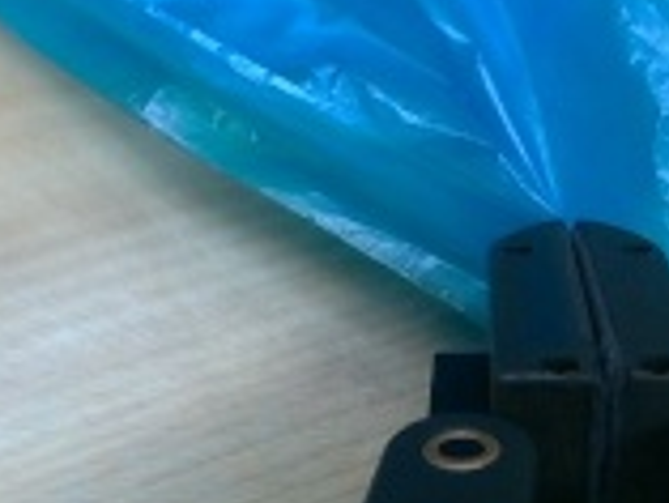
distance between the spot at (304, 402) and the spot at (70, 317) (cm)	3.2
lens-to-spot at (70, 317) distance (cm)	12.6
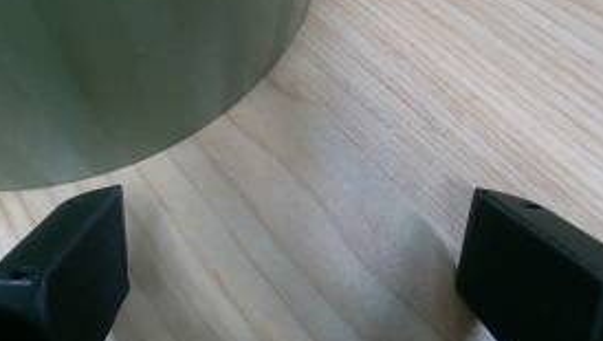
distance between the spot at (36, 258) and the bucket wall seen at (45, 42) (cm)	3.4
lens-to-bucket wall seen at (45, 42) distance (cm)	7.1
